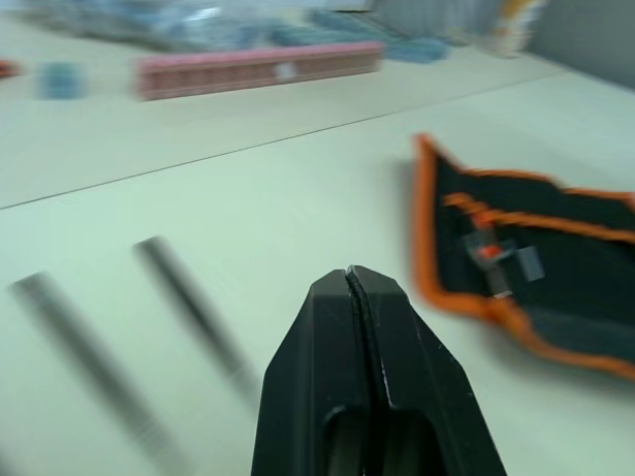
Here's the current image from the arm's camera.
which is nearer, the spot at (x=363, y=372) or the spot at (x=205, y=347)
spot at (x=363, y=372)
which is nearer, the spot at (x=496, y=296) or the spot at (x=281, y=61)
spot at (x=496, y=296)
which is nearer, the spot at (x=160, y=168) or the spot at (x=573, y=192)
spot at (x=160, y=168)
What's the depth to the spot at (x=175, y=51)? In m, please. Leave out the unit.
0.424
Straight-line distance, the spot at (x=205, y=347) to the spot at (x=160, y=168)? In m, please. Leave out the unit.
0.143
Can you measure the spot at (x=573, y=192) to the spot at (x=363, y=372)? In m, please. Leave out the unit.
0.309
